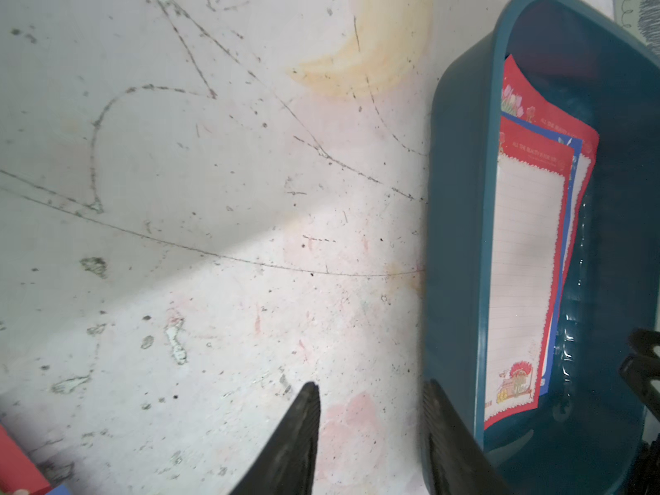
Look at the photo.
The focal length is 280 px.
* **sideways alignment to the dark teal storage box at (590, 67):** Right by 18.1 centimetres.
* **the dark teal storage box up/down offset (gripper frame):** Up by 10.4 centimetres.
* **left or right from the gripper to the red-bordered stationery paper at (535, 160):** Right.
